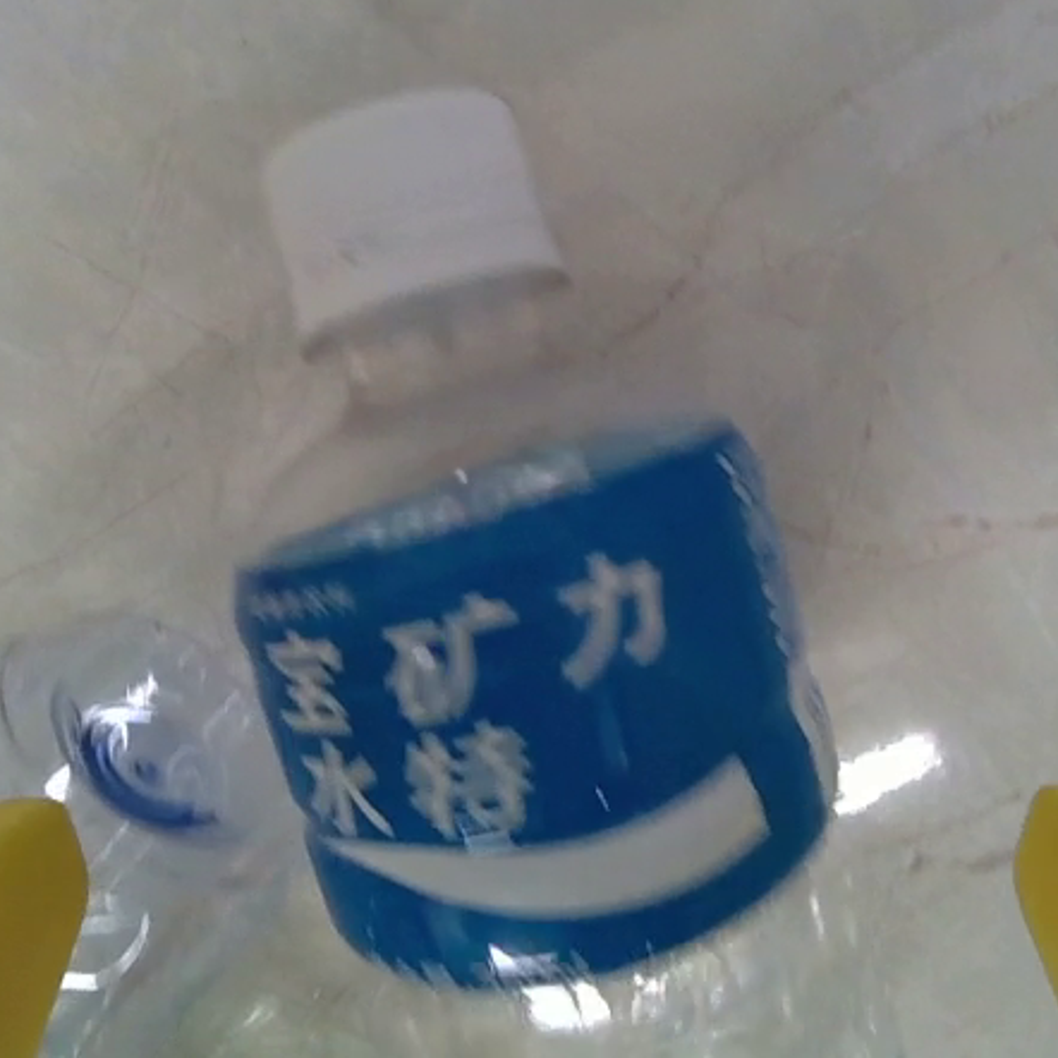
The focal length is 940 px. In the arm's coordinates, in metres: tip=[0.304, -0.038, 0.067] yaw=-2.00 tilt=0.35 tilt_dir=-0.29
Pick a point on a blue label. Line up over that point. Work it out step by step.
Blue label: at (537, 752)
Going straight down, the gripper lands at: (545, 838)
Error right in the image ≈ -0.001 m
Error up in the image ≈ 0.009 m
Image right, in the arm's axes = (cos(yaw), sin(yaw)) = (cos(-2.00), sin(-2.00)) = (-0.416, -0.909)
Image up, in the arm's axes = (-sin(yaw), cos(yaw)) = (0.909, -0.416)
Move = error right × image right + error up × image up = -0.001 × (-0.416, -0.909) + 0.009 × (0.909, -0.416) = (0.009, -0.003) m
New position = tip + move = (0.304, -0.038) + (0.009, -0.003) = (0.313, -0.041) m
Distance to move = √(0.009² + (-0.003)²) = 0.009 m
Lined up to begin with (within 0.02 m)? 0.009 < 0.02, so yes
